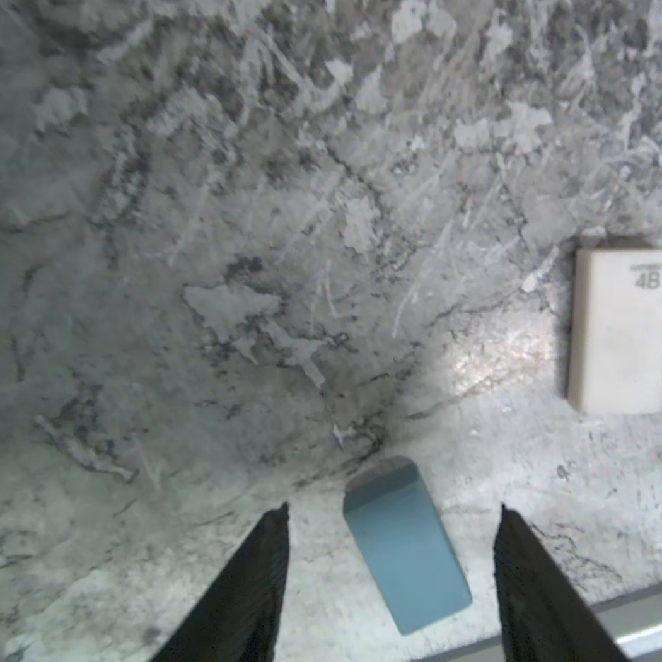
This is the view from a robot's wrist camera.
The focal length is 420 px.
Distance between the white eraser seen at x=620, y=330 and the small blue-grey rectangular eraser seen at x=405, y=550 please
Measure in inches.
=> 3.3 inches.
Confirm or deny: the small blue-grey rectangular eraser seen at x=405, y=550 is wider than 2 inches.
=> No.
depth of the small blue-grey rectangular eraser seen at x=405, y=550
Measure in inches.
=> 4.9 inches.
